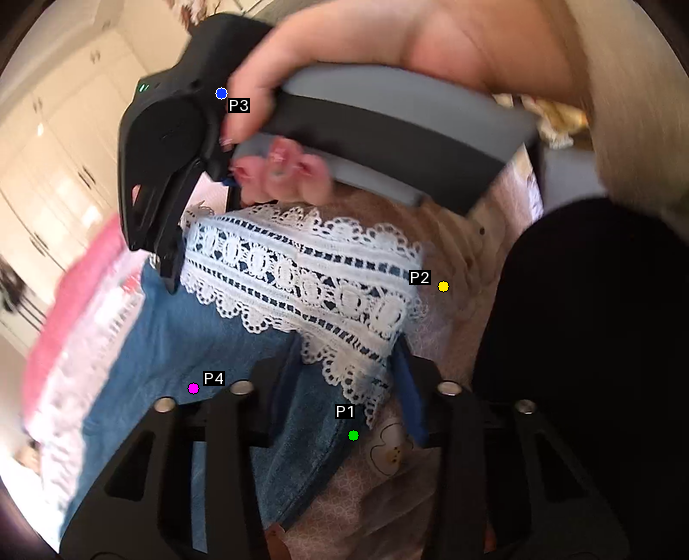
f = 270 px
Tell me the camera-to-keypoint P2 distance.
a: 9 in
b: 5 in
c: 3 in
b: 5 in
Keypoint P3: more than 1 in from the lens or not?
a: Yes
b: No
a: Yes
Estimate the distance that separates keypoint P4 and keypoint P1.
3 in
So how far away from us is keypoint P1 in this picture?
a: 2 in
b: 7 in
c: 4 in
c: 4 in
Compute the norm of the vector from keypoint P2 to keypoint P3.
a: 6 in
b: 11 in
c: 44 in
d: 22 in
a: 6 in
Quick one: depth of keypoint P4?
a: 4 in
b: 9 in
a: 4 in
